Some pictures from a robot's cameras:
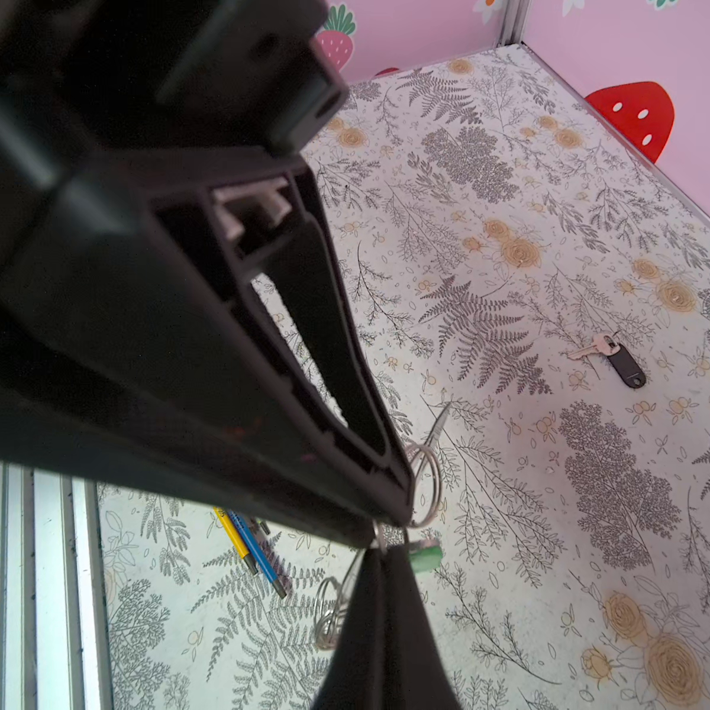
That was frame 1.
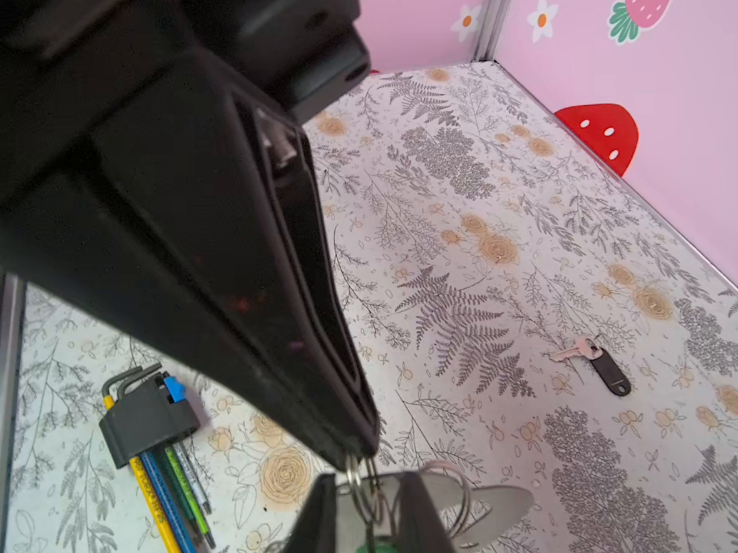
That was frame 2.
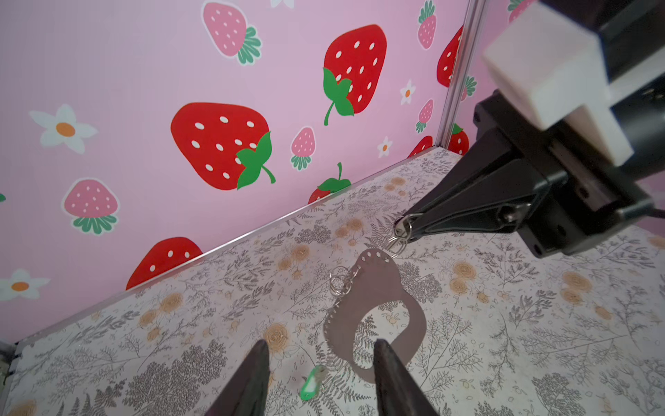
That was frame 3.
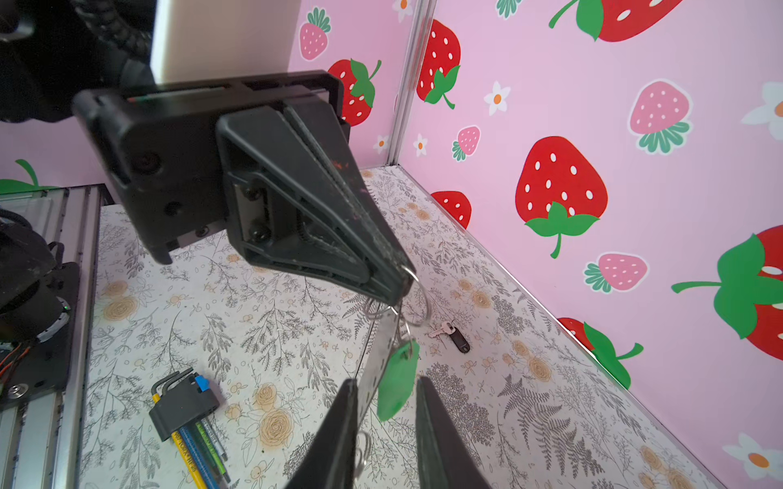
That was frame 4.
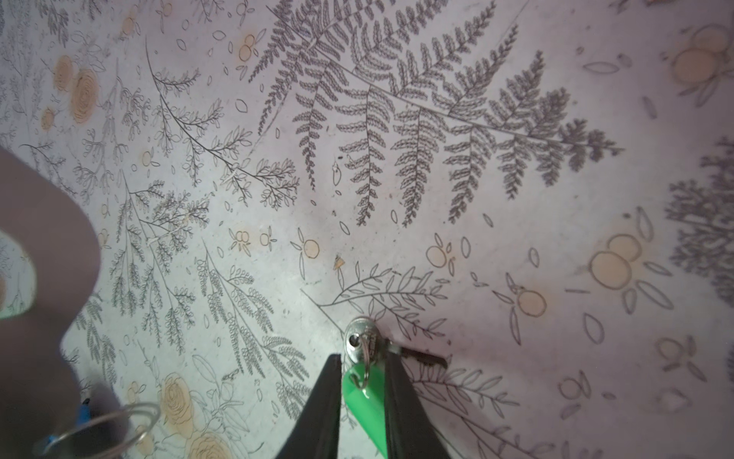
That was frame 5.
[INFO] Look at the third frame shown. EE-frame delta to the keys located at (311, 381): Left 13 mm, then down 254 mm, then forward 137 mm.
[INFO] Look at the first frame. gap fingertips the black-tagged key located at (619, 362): 382 mm.
